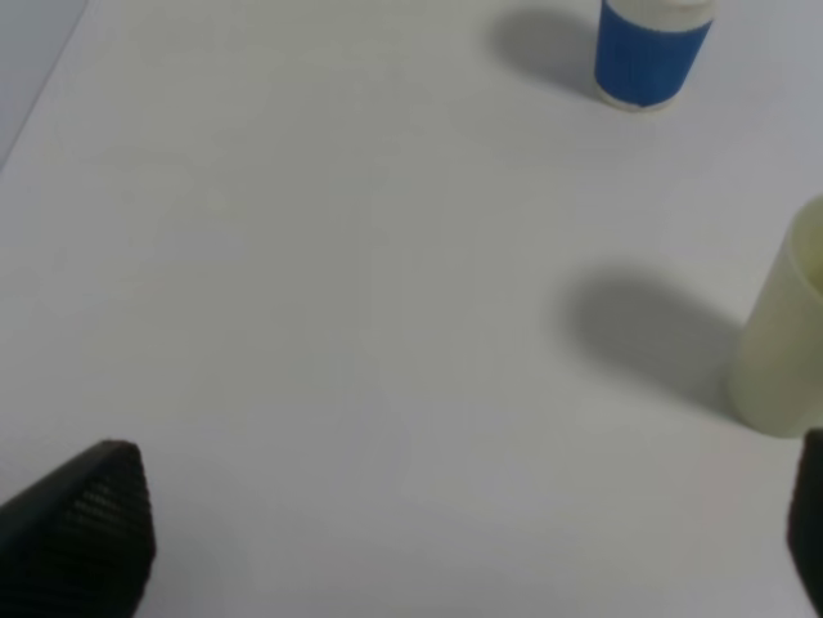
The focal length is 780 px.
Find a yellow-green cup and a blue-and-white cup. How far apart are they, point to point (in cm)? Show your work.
Yellow-green cup: at (782, 348), depth ≈ 30.6 cm
Blue-and-white cup: at (650, 59), depth ≈ 44.7 cm
Offset across the image ≈ 15.6 cm
Depth offset = 44.7 − 30.6 = 14.1 cm
Straight-line distance = √(offset across the image² + depth offset²) = √(15.6² + 14.1²) = 21.0 cm
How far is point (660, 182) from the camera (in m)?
0.453
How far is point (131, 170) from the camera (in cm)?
46.4
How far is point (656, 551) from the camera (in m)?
0.317
